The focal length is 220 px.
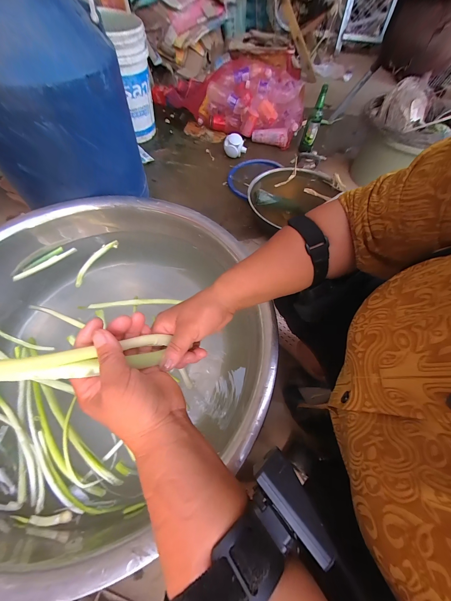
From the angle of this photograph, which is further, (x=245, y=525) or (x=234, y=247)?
(x=234, y=247)

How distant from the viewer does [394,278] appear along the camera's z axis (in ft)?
0.699

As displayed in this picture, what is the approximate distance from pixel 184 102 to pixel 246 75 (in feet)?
1.180

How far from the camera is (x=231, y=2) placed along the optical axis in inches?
55.25

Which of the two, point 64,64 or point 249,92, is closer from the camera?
point 64,64

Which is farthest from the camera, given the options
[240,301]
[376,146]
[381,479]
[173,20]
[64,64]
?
[173,20]

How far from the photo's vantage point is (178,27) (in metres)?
1.389

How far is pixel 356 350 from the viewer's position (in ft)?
0.678

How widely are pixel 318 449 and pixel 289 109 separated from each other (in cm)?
144.3

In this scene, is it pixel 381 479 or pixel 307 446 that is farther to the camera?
pixel 307 446

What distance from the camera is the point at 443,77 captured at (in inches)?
59.76

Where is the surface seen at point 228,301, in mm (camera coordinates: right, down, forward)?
(3, 1, 261)

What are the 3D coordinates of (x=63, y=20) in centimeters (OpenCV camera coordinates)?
(-30.2, -52.2, 41.4)

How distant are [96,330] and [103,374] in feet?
0.136

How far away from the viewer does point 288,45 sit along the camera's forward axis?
133.3 centimetres

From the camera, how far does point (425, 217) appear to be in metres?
0.198

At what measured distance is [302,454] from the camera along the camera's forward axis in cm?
52.5

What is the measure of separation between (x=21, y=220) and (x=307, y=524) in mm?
799

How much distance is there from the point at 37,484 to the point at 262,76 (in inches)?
66.81

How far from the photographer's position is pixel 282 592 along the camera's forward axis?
133 mm

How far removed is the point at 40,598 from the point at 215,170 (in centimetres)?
130.9

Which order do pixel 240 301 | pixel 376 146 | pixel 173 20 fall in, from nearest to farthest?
pixel 240 301 < pixel 376 146 < pixel 173 20

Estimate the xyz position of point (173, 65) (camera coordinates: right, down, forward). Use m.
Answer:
(-0.320, -1.450, 1.372)
